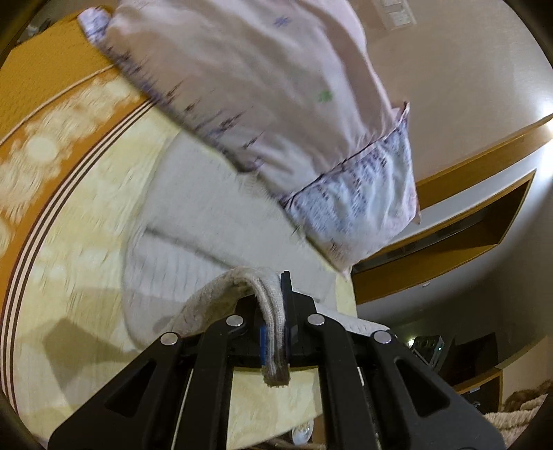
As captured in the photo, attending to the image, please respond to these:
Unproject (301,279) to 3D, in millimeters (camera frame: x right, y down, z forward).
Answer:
(50, 110, 432)

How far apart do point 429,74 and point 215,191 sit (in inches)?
21.91

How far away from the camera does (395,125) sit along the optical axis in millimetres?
414

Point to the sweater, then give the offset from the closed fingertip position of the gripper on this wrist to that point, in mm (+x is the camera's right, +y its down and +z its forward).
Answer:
[207, 222], offset (-90, -41, 134)

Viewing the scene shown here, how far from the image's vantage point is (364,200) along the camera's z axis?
500 mm

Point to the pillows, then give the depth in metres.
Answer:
[263, 114], 0.301 metres

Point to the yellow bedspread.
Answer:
(86, 270)

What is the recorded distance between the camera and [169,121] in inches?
10.97

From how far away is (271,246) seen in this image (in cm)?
38.1

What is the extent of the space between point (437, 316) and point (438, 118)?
3.872 meters

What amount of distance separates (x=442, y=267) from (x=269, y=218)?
1.938m

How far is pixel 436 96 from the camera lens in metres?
0.366

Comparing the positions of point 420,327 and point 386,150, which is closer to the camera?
point 386,150

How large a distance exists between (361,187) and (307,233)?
0.180 metres

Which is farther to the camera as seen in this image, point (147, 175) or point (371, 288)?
point (371, 288)

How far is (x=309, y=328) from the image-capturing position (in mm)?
75

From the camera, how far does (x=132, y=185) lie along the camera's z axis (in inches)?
7.81

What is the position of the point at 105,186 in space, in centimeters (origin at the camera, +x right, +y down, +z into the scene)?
(-18.0, -4.2, 16.6)

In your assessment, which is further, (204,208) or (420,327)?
(420,327)

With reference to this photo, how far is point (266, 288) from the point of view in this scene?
9.0cm
